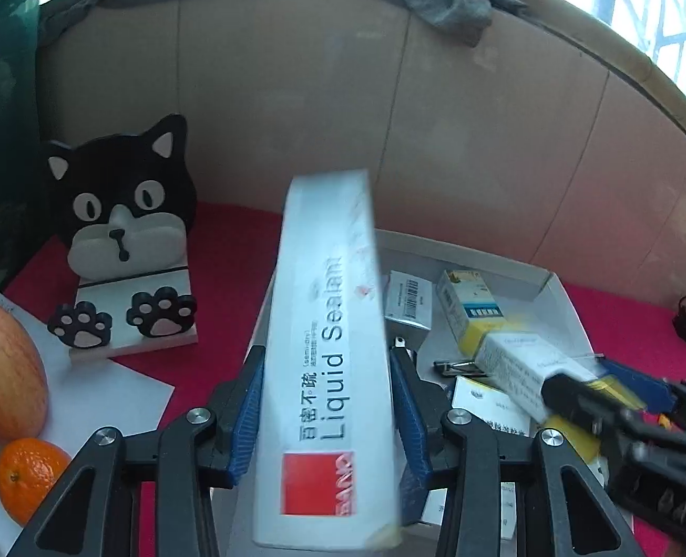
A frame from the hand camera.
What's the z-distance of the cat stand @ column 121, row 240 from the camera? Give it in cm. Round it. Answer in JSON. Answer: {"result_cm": 19}
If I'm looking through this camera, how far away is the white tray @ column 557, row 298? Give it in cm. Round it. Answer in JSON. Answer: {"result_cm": 25}
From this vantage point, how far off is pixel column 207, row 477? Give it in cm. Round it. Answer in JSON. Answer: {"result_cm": 6}
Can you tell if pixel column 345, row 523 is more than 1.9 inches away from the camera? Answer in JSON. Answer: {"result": true}
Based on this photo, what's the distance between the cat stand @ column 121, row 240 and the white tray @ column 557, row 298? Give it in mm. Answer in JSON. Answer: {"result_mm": 363}
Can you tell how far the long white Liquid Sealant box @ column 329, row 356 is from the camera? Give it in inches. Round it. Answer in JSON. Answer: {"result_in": 4}
